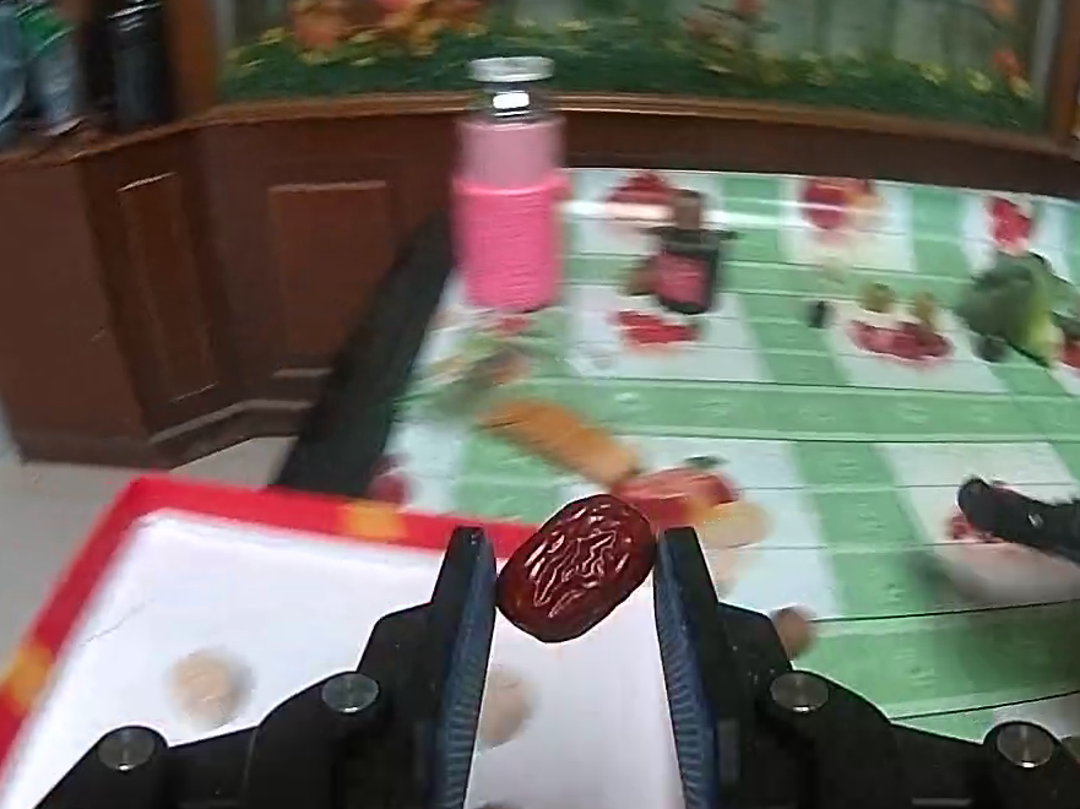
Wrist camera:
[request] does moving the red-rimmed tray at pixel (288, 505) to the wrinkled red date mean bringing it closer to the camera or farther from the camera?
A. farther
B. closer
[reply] B
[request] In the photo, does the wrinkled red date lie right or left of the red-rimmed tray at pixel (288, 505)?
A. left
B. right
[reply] B
